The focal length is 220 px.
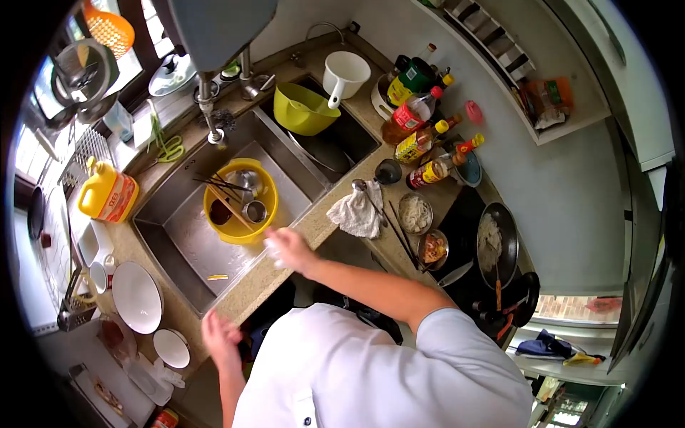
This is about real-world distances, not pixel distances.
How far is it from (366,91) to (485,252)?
753 mm

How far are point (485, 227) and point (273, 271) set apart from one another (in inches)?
29.38

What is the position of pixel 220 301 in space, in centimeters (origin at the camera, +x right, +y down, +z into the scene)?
(-34.4, 24.8, 48.7)

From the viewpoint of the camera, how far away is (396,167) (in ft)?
2.23

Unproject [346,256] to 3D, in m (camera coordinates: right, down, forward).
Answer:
(-0.002, 0.254, 1.194)

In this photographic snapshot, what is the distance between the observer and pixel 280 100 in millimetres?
573

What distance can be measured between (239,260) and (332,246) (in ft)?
1.89

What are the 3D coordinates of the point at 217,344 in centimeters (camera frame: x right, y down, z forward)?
(-25.9, 26.9, 32.2)

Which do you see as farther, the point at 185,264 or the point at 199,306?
the point at 185,264

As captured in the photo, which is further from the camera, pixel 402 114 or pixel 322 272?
pixel 402 114

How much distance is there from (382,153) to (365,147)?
22.7 cm

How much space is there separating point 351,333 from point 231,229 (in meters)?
0.52

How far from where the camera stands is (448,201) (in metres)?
0.78

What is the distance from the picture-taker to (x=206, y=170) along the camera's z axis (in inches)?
25.47

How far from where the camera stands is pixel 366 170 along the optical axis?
688 mm

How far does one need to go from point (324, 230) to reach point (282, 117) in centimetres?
36.6

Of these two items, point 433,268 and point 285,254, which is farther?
point 433,268

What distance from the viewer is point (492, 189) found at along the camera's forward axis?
837 mm

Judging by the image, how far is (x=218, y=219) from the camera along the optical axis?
63.7cm

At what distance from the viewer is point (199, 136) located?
0.53 m

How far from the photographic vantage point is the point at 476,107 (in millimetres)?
610

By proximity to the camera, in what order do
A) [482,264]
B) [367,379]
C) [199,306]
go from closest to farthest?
[367,379] → [199,306] → [482,264]

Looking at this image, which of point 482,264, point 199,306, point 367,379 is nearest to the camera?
point 367,379
